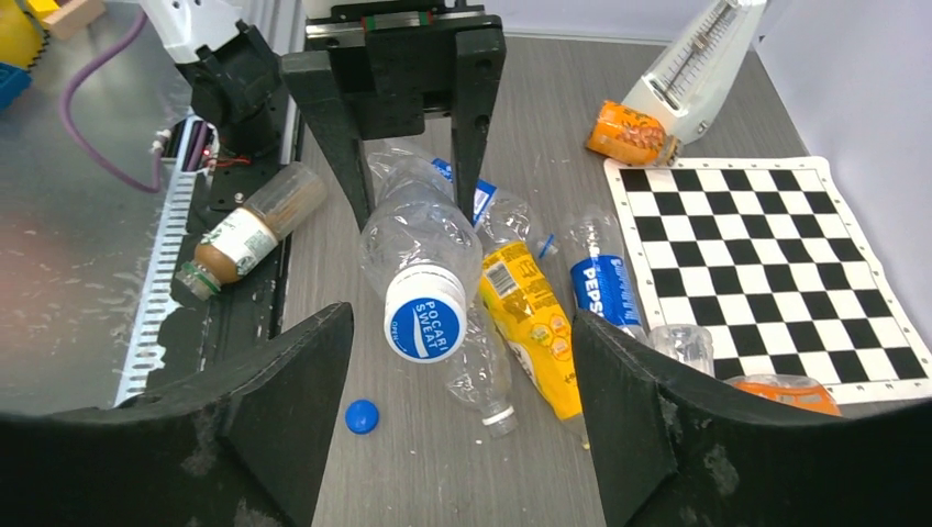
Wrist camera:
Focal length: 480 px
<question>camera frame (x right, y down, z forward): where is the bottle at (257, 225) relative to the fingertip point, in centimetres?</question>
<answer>(-20.7, -5.6, 32.1)</answer>
